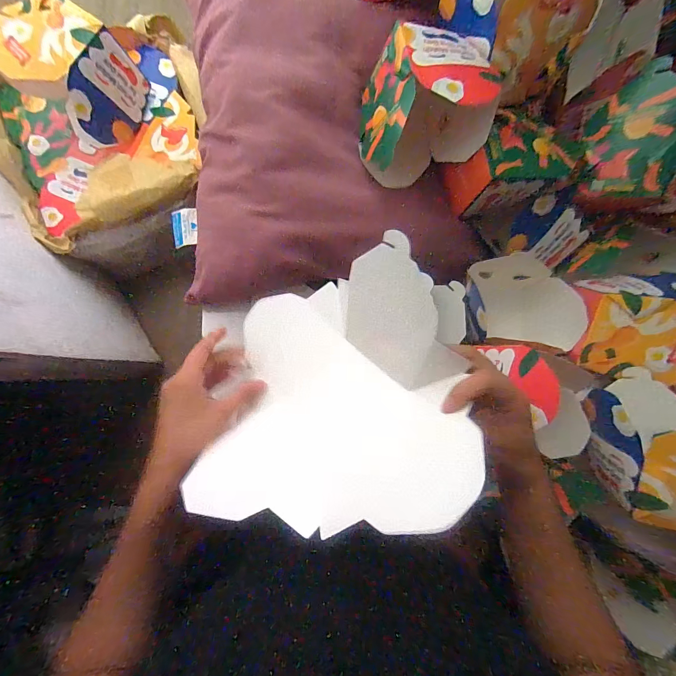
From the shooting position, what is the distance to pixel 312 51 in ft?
1.24

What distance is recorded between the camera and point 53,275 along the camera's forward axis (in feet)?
1.35

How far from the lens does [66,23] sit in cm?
38.4

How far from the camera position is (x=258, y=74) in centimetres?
36.3

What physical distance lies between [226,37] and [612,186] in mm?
466

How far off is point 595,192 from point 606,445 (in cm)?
28.5

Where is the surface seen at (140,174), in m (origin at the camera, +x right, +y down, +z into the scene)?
(-0.260, -0.215, 0.438)

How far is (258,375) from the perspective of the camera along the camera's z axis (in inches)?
14.50

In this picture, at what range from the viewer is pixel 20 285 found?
0.35 metres

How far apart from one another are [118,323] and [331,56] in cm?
45.3

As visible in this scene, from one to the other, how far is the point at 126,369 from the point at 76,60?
0.37 metres

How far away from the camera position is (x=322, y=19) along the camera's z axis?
1.253 feet

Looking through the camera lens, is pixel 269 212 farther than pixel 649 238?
No

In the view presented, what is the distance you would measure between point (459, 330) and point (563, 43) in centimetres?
31.9

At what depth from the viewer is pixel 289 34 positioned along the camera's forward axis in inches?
14.80

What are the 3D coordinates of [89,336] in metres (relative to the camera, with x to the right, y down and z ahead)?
(-0.307, -0.001, 0.410)

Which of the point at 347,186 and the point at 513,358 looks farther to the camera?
the point at 347,186

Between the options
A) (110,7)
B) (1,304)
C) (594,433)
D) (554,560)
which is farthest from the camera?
(110,7)

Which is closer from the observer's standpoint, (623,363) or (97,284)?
(623,363)

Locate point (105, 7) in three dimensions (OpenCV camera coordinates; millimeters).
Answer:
(-432, -614, 617)

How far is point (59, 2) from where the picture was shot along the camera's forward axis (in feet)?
1.30

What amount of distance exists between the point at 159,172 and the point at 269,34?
0.21m

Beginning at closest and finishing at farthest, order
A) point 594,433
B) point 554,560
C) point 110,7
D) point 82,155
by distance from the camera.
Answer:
point 554,560 < point 594,433 < point 82,155 < point 110,7
